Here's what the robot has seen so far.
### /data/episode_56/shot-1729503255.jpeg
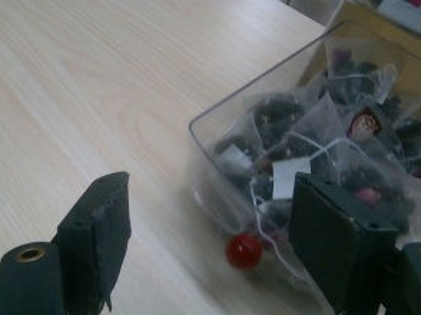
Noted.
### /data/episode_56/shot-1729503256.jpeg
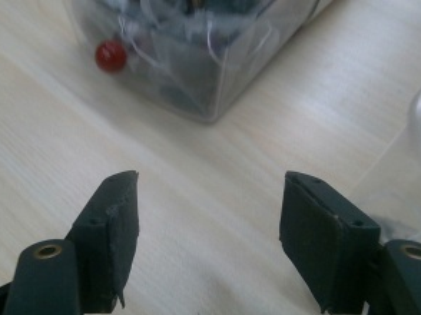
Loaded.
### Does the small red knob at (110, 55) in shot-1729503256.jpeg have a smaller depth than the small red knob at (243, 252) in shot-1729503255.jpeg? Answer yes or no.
no

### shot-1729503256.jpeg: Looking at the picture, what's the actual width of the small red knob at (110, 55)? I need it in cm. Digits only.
1.7

